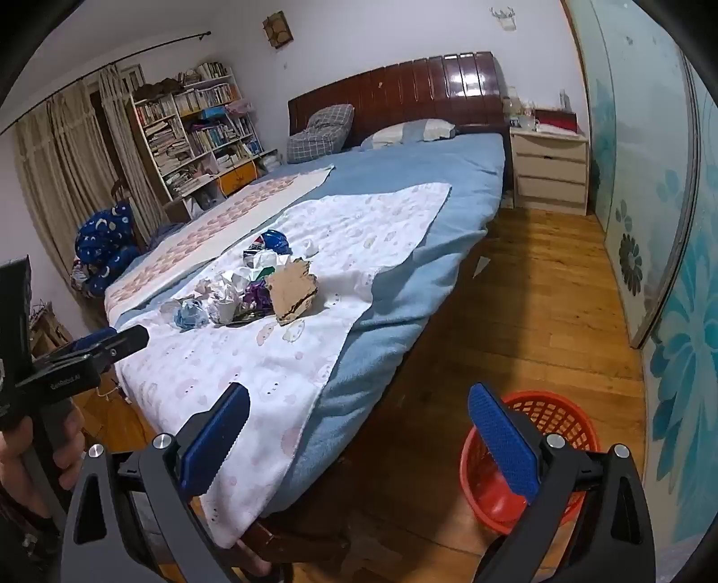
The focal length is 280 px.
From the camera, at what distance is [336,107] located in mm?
1727

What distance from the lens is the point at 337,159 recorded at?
1513mm

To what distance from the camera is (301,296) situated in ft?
1.094

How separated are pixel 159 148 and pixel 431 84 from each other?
2.252m

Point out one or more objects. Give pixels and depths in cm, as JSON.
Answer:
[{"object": "red basket", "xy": [561, 417], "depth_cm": 39.5}, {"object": "cardboard", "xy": [292, 289], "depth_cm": 35.3}, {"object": "bed", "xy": [440, 176], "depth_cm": 75.1}]

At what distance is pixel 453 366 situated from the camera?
2.670ft

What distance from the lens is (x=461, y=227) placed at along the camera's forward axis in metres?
0.489

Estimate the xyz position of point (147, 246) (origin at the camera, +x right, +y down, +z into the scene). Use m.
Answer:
(-1.670, -0.471, 1.648)

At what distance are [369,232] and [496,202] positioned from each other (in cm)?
41.9

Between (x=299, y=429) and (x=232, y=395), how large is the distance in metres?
0.150

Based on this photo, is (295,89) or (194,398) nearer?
(194,398)

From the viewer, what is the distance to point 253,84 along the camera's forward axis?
6.686 ft

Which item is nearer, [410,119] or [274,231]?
[274,231]

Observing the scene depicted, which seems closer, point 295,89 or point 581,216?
point 581,216

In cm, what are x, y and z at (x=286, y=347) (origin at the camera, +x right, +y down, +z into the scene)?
(-8.2, 4.5, 29.2)

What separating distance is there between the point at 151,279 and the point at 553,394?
1257 mm

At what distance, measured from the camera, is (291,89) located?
1.954 meters

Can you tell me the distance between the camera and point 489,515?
42.2 cm
